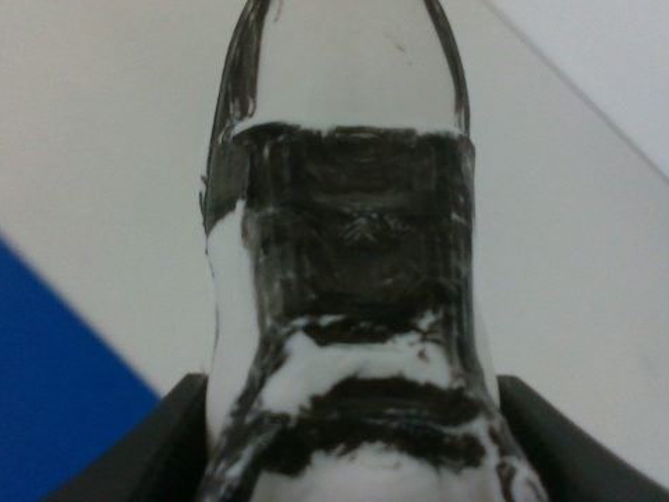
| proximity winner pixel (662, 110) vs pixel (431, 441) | pixel (431, 441) |
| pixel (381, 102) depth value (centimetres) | 12.2 |
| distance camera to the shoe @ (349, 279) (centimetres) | 10.3 |
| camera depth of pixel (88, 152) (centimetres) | 34.3 |
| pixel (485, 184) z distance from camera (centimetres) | 37.1 |
